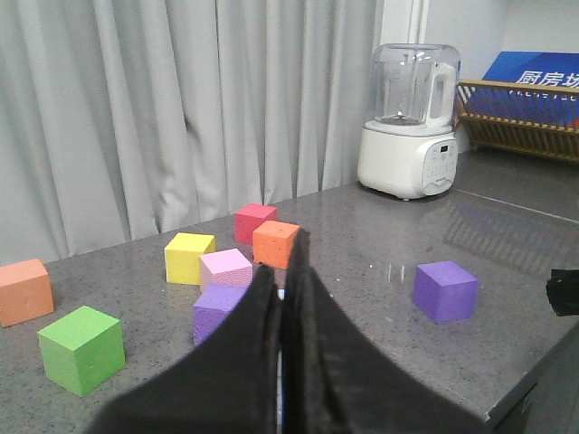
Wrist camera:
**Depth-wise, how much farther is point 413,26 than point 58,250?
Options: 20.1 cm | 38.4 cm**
38.4 cm

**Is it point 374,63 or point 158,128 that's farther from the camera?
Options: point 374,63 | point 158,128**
point 374,63

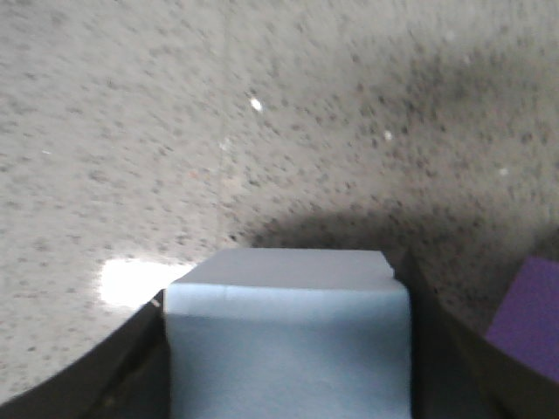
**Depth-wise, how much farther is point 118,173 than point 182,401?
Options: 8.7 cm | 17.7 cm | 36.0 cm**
8.7 cm

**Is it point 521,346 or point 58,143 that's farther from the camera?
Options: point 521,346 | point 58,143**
point 58,143

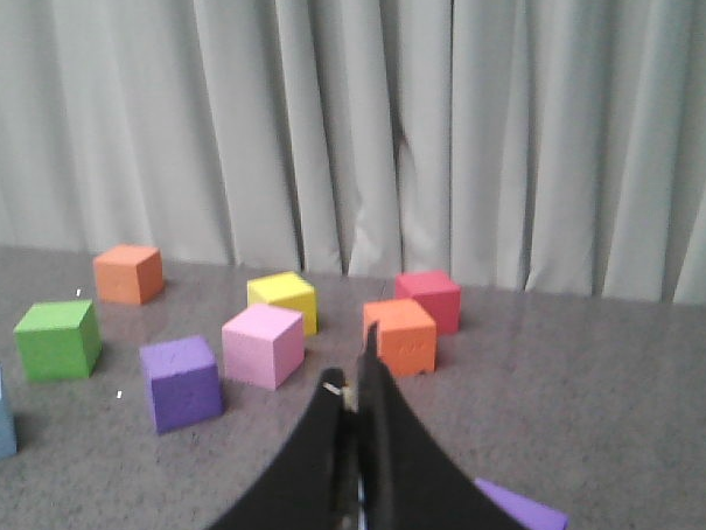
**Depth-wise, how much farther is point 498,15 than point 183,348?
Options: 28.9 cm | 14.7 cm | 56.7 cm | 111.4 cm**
14.7 cm

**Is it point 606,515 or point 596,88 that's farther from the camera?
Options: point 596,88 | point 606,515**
point 596,88

